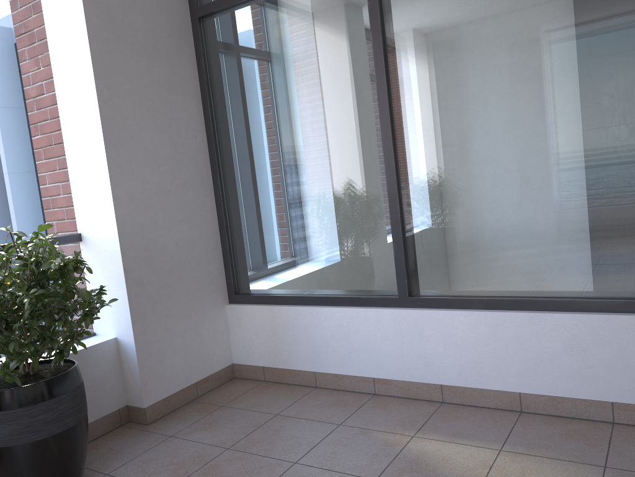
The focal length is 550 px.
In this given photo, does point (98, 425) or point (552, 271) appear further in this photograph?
point (98, 425)

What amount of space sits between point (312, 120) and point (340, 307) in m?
1.09

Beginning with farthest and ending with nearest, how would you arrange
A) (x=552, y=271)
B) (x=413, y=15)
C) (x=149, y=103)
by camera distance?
(x=149, y=103), (x=413, y=15), (x=552, y=271)

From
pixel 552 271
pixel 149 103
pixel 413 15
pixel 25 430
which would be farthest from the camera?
pixel 149 103

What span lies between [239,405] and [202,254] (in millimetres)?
957

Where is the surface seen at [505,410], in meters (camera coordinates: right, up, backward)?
(0.93, -0.85, -2.74)

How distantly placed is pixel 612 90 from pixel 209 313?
8.31 ft

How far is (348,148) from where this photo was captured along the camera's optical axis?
10.1 ft

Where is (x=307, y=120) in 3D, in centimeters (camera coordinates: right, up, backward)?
(-6, 68, -318)

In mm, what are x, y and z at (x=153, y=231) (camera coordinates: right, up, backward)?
(-947, 38, -3174)

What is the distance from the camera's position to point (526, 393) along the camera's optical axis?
267 centimetres

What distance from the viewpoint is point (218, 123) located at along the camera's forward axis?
3.54 m

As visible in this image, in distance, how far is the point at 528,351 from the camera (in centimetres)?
264

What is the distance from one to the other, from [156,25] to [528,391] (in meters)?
2.88

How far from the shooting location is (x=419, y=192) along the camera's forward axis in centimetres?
288

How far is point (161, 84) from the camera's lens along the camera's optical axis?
3.28 m

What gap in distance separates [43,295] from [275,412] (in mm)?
1374

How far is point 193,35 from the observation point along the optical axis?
3.51m

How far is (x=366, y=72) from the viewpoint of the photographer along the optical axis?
2942 millimetres

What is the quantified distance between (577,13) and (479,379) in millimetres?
1760

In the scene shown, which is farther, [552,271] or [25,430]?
[552,271]

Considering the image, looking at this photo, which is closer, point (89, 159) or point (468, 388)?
point (468, 388)

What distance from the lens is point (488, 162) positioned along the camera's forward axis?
2672 mm
